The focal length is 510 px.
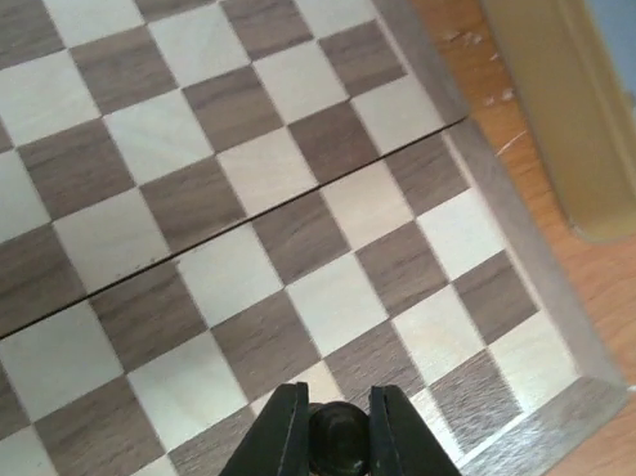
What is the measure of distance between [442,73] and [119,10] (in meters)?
0.137

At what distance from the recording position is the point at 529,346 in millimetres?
206

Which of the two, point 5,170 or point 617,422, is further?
point 617,422

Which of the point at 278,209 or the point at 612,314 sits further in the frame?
the point at 612,314

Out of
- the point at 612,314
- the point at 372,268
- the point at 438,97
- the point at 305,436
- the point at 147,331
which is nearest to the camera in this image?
the point at 305,436

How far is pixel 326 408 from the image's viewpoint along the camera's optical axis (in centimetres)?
9.0

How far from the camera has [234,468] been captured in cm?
6.2

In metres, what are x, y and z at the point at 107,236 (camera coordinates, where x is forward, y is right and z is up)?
(0.178, -0.073, 0.001)

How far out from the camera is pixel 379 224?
0.202 m

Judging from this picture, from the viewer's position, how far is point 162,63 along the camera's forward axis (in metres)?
0.196

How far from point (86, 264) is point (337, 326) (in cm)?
9.1

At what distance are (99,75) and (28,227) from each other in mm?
62

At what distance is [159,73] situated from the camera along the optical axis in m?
0.195

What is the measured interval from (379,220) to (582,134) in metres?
0.109

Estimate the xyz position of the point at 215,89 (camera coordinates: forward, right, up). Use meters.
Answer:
(0.198, -0.040, 0.058)

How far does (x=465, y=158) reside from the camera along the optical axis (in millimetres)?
217

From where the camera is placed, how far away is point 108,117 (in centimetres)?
18.7

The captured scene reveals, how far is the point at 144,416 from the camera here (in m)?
0.169

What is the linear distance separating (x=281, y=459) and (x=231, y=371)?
4.67 inches

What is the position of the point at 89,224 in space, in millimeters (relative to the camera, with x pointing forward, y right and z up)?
(178, -79, 5)

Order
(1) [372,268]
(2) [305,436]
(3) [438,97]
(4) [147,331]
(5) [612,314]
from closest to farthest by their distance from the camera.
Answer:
(2) [305,436], (4) [147,331], (1) [372,268], (3) [438,97], (5) [612,314]

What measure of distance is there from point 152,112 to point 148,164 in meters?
0.021
